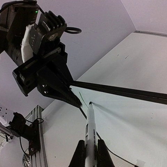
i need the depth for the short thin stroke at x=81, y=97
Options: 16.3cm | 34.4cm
16.3cm
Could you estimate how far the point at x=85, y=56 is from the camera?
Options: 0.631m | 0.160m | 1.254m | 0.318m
0.631m
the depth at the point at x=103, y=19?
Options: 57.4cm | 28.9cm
57.4cm
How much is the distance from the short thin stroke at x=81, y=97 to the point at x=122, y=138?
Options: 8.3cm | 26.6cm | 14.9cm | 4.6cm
8.3cm
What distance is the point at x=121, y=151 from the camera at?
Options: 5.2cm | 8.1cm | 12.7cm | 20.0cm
20.0cm
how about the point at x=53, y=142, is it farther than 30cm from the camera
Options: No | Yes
Yes
